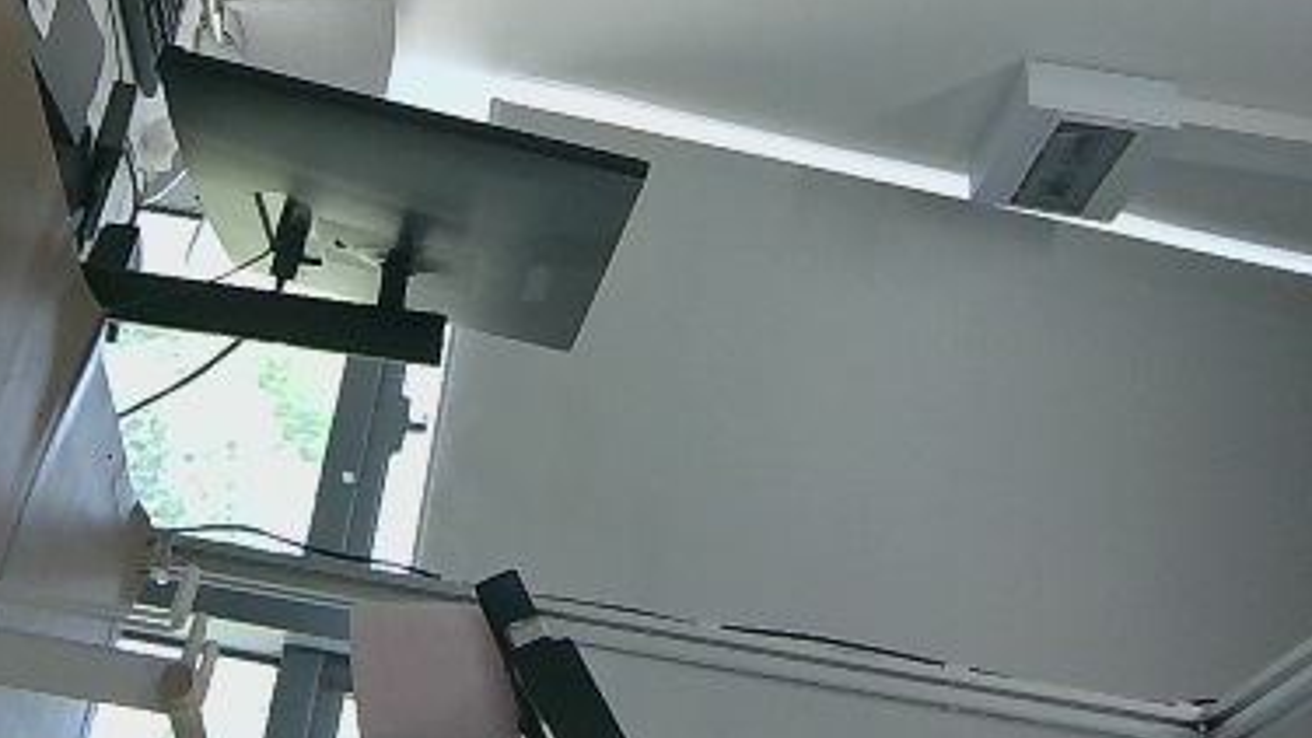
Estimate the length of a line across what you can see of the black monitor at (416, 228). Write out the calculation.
Physical span ≈ 31.1 cm
Edge pixels: (197, 192), (608, 260)
Span in pixels = sqrt((608 - 197)^2 + (260 - 192)^2) = 417 px
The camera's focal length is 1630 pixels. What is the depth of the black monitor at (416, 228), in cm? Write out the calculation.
Distance = focal length * physical span / span in pixels = 1630 * 31.1 / 417 = 121.6 cm
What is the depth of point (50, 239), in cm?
96.0
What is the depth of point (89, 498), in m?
1.165
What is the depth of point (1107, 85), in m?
2.539
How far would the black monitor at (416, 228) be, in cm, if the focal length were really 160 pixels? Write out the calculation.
Distance = focal length * physical span / span in pixels = 160 * 31.1 / 417 = 11.9 cm
